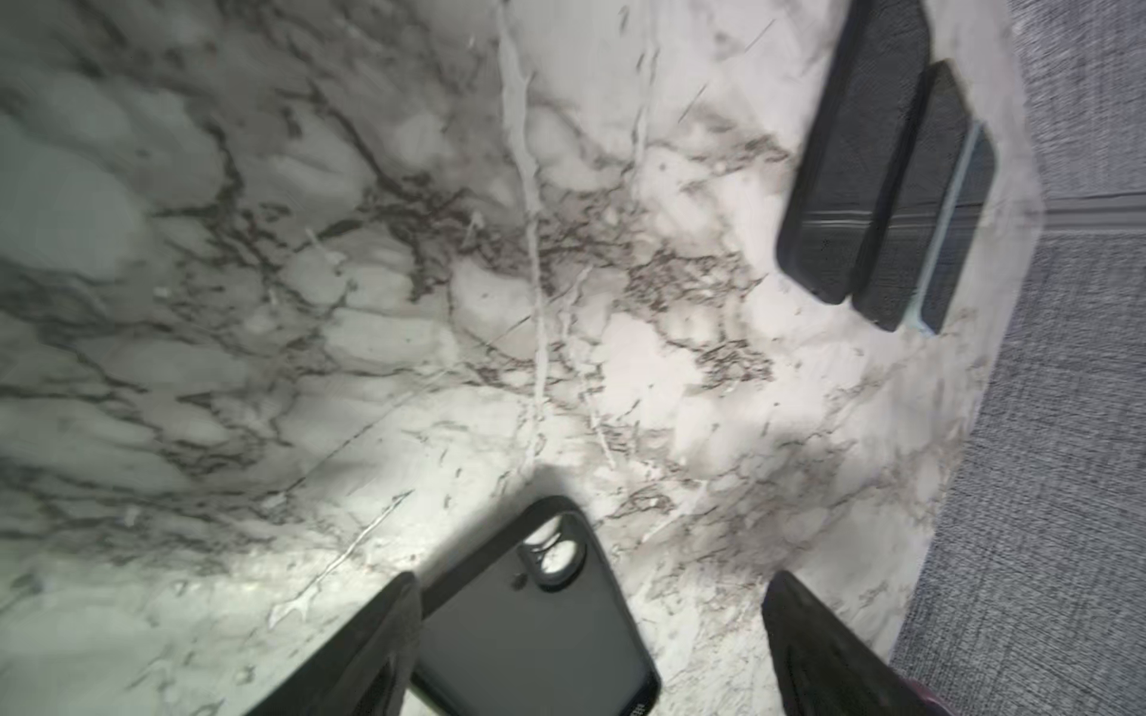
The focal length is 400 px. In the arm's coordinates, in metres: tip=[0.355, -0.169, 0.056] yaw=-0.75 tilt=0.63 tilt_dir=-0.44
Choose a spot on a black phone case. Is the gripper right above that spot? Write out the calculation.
Black phone case: at (531, 642)
Spot straight below the gripper: (491, 485)
Offset right in the image ≈ 0.012 m
Offset up in the image ≈ -0.072 m
Image right, in the arm's axes = (cos(yaw), sin(yaw)) = (cos(-0.75), sin(-0.75)) = (0.732, -0.682)
Image up, in the arm's axes = (-sin(yaw), cos(yaw)) = (0.682, 0.732)
Move = offset right * image right + offset up * image up = 0.012 * (0.732, -0.682) + (-0.072) * (0.682, 0.732) = (-0.040, -0.061) m
New position = tip + move = (0.355, -0.169) + (-0.040, -0.061) = (0.315, -0.230) m
Length of the move = sqrt((-0.040)^2 + (-0.061)^2) = 0.073 m
Lined up (within 0.02 m)? 0.073 >= 0.02, so no
